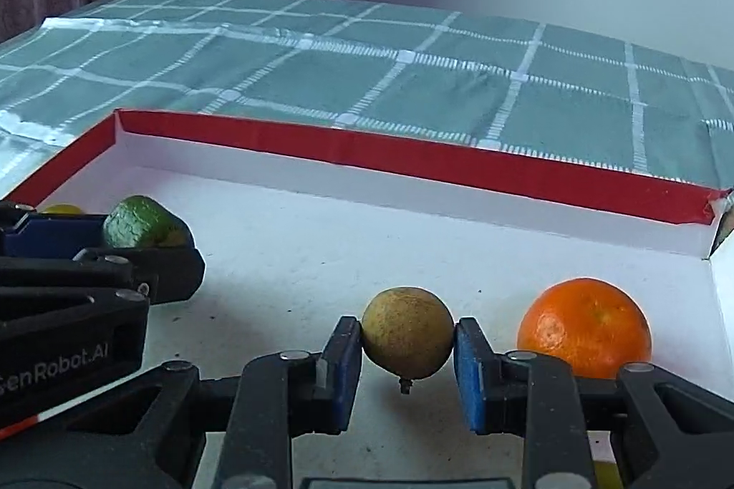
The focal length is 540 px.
Find the distance between the dimpled orange mandarin and the camera. Give it in millimetres. Roughly is fine.
Answer:
153 mm
Width across the small tan round fruit at 406,324, please. Give it in millimetres. Roughly is fine.
Answer:
25 mm
distance from camera to the small tan round fruit at 406,324, in millimetres? Roughly is fine.
Answer:
131 mm
Please compute the straight-line distance between the small tan round fruit at 406,324 and the dimpled orange mandarin at 581,321. Give it in millimetres. Roughly is fine.
Answer:
58 mm
